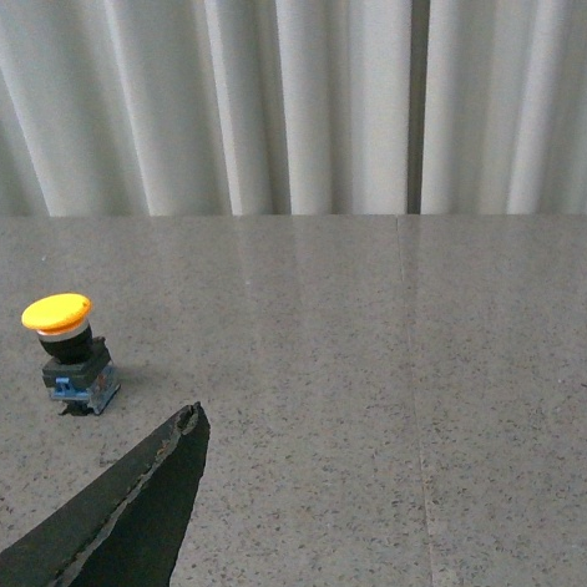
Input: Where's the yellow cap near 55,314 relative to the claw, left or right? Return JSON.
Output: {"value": "left"}
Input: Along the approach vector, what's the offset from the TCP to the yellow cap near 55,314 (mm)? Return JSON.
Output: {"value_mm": 180}
